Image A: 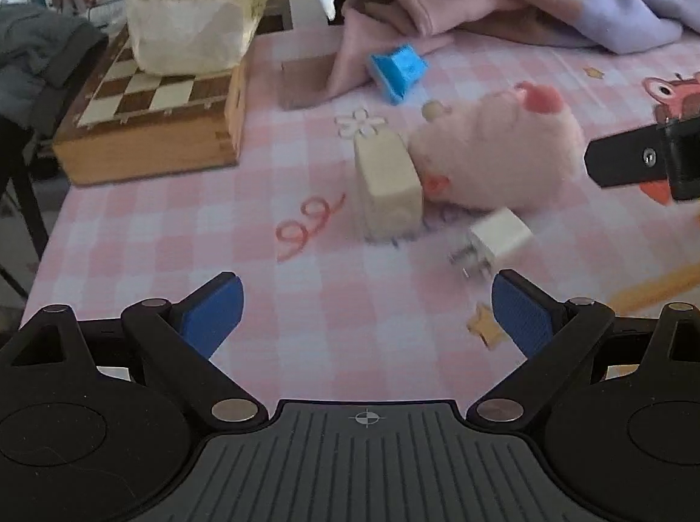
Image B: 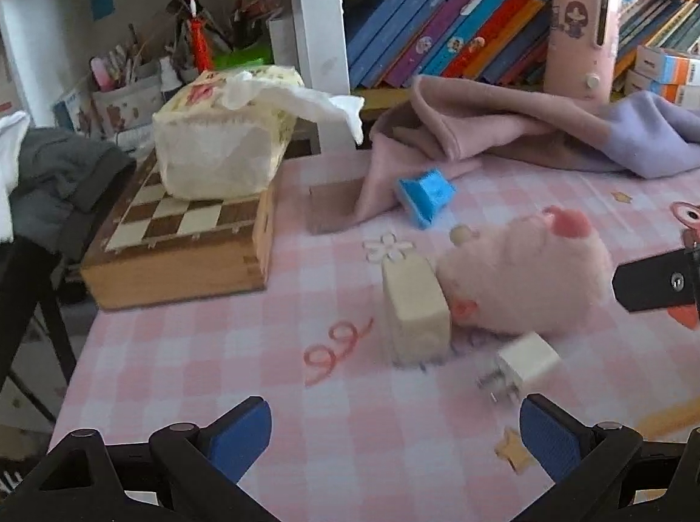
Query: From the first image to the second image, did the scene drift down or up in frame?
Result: Down.
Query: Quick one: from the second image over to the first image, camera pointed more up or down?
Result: Down.
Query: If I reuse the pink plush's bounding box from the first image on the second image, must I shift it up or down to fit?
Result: Down.
